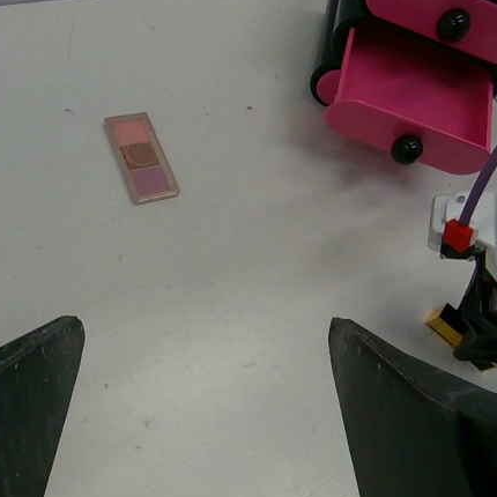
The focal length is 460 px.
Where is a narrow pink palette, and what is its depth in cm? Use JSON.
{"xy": [150, 179], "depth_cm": 45.6}
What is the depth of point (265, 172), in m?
0.501
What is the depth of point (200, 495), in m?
0.351
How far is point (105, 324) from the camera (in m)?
0.390
